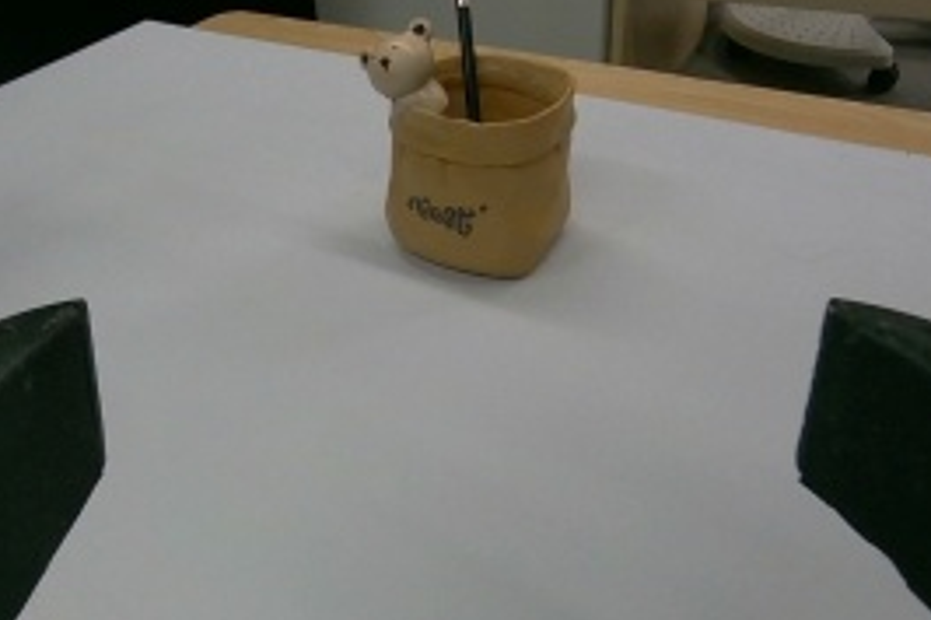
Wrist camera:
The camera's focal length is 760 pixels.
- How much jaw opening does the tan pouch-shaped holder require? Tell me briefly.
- Just about 7.2 centimeters.
